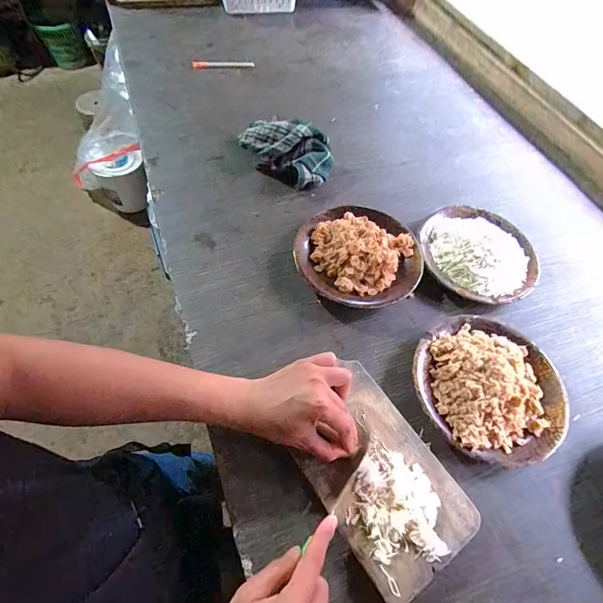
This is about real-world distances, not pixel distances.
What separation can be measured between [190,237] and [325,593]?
478mm

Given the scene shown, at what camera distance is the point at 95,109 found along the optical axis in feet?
5.520

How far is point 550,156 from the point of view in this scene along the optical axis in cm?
72.1

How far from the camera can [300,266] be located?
52.4 centimetres

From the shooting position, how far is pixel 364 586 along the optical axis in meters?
0.352

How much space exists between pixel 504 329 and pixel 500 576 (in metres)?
0.282

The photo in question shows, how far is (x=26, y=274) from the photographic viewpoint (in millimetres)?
1527

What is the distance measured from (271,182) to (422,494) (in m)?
0.514

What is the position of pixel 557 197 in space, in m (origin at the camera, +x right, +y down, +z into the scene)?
(0.477, -0.194, 0.660)

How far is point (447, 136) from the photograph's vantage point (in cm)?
73.1

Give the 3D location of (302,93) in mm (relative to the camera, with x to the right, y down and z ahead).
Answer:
(3, -476, 809)

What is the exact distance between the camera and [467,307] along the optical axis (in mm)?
518

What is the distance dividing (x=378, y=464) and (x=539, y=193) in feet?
1.941

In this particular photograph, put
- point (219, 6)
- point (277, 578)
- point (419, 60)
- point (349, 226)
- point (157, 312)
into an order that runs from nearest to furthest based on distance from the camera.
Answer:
point (277, 578)
point (349, 226)
point (419, 60)
point (219, 6)
point (157, 312)

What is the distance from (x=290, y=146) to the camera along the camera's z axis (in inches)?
24.11

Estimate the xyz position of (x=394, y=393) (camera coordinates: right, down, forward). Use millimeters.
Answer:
(118, 117, 449)

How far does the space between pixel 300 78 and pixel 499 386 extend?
2.530 feet

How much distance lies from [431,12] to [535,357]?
97.3 cm

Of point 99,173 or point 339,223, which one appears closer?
point 339,223

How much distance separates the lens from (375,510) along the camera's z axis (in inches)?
14.29

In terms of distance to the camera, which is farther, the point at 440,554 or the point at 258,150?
the point at 258,150

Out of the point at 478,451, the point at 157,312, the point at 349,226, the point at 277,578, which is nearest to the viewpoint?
the point at 277,578

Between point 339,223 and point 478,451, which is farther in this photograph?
point 339,223
